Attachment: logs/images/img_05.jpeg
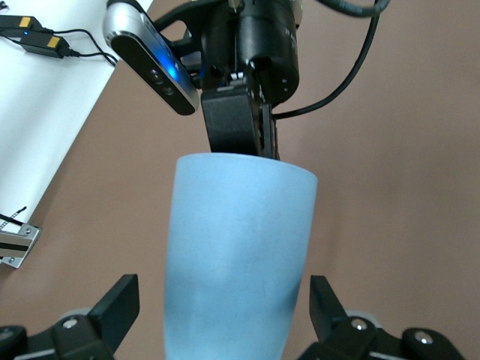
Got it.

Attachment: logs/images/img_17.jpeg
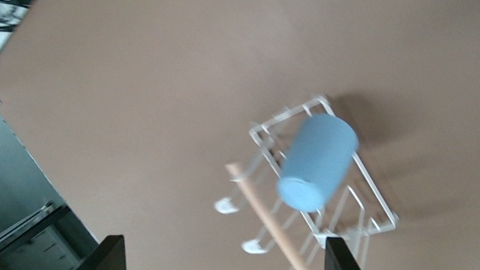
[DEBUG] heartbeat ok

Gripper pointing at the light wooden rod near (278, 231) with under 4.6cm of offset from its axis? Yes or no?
No.
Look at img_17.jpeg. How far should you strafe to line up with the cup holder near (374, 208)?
Right by 20.7cm.
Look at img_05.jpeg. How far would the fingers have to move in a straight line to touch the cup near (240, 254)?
3.3cm.
